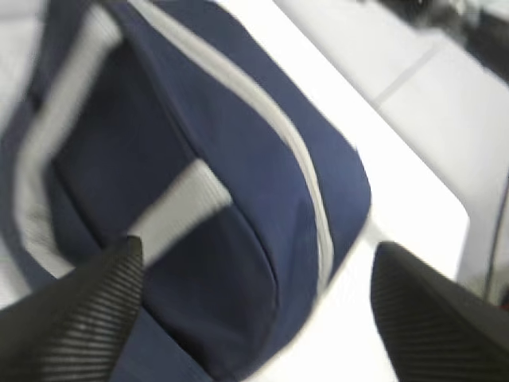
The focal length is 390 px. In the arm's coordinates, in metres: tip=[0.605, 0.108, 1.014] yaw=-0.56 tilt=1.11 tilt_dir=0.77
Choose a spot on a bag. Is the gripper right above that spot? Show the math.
Bag: pixel (200, 159)
Spot straight below the gripper: below the image
Offset right in the image ≈ -0.019 m
Offset up in the image ≈ 0.057 m
Image right, in the arm's axes = (cos(yaw), sin(yaw)) = (cos(-0.56), sin(-0.56)) = (0.847, -0.531)
Image up, in the arm's axes = (-sin(yaw), cos(yaw)) = (0.531, 0.847)
Move = offset right × image right + offset up × image up = -0.019 × (0.847, -0.531) + 0.057 × (0.531, 0.847) = (0.014, 0.058) m
Target = tip + move = (0.605, 0.108) + (0.014, 0.058) = (0.619, 0.166) m
Length of the move = √(0.014² + 0.058²) = 0.060 m
Lined up (within 0.02 m)? 0.060 ≥ 0.02, so no
